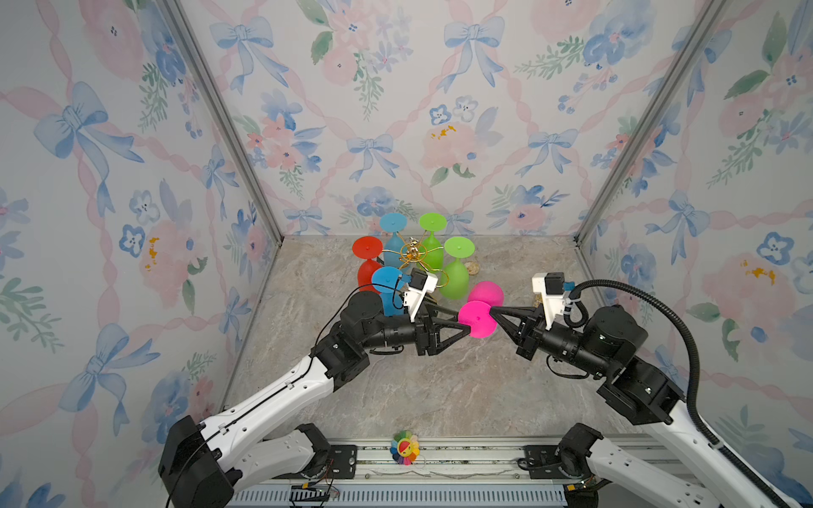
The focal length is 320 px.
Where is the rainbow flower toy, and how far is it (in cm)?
(405, 448), 76.8 cm
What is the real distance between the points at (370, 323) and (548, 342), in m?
0.302
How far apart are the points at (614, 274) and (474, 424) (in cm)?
70.3
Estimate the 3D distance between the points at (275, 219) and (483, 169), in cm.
78.6
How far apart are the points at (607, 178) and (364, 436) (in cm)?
109.7
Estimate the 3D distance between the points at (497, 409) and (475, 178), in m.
0.724
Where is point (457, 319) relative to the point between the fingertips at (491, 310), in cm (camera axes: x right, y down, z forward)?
-5.9, 2.2, 3.0
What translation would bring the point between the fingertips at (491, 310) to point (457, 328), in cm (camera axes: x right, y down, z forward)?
-6.8, 3.0, -2.7
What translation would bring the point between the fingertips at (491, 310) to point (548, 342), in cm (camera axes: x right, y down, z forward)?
8.0, 4.5, -6.9
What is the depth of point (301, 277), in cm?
111.6
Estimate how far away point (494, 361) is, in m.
0.921
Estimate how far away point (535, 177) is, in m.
1.065
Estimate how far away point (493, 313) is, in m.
0.596
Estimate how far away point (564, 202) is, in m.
1.144
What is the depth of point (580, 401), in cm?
85.2
